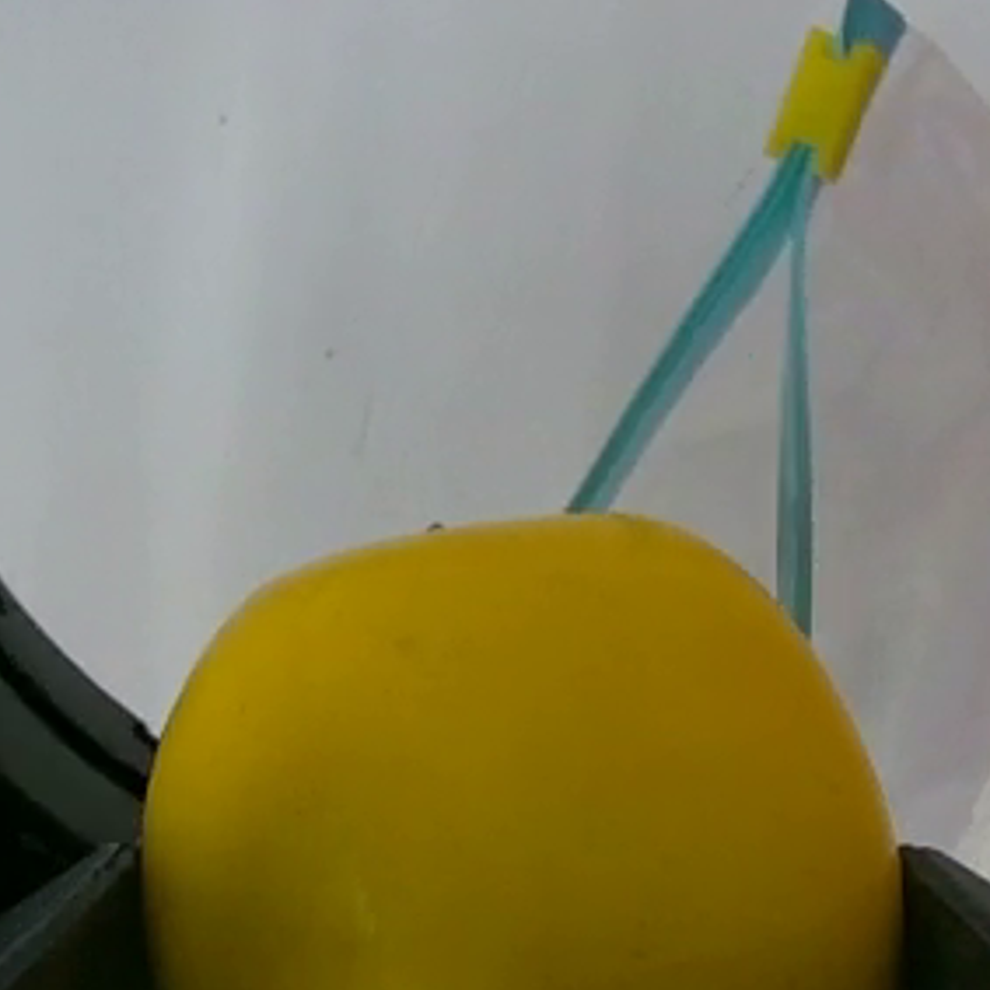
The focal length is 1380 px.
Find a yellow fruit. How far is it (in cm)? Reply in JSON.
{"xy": [519, 848], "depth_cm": 11.7}
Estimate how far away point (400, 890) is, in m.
0.12
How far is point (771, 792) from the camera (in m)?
0.12
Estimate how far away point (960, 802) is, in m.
0.35
